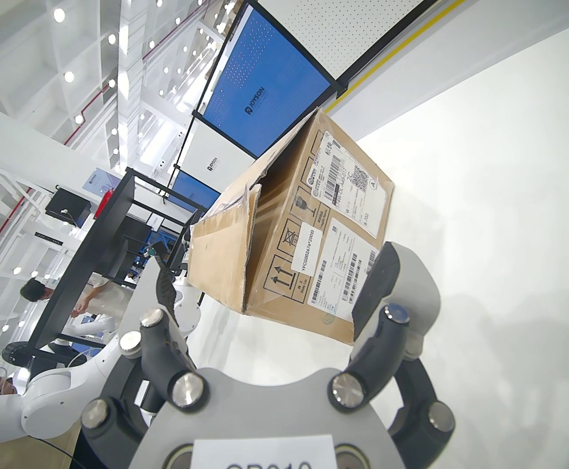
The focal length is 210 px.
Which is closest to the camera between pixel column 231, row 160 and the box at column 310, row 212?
box at column 310, row 212
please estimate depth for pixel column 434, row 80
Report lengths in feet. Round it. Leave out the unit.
4
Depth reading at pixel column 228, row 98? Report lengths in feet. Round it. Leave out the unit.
8
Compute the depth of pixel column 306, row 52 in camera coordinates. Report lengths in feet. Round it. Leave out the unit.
6
